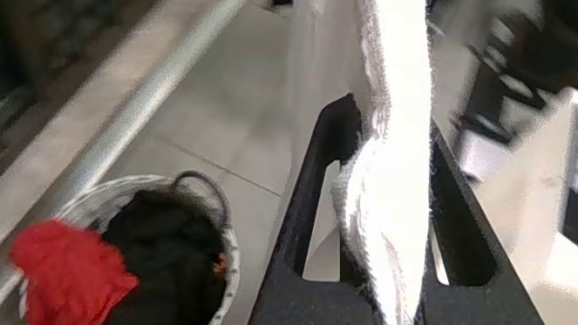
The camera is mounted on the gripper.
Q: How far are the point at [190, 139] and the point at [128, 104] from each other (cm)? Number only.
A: 31
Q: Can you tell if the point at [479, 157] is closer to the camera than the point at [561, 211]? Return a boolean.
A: False
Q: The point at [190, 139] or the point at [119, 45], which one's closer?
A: point at [119, 45]
